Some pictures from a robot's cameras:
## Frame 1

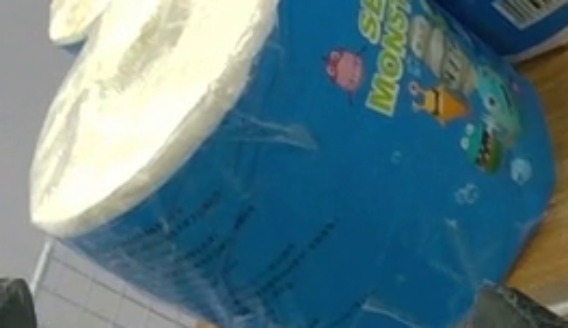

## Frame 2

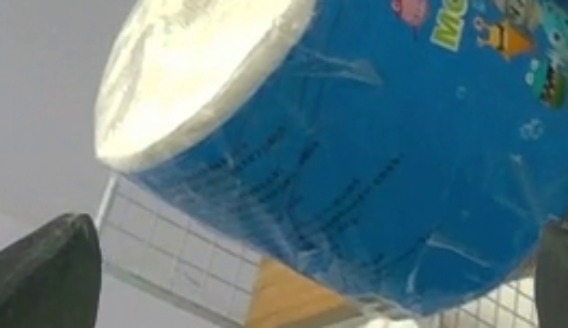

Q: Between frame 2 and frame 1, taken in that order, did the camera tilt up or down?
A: Up.
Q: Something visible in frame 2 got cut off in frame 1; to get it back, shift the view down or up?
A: Down.
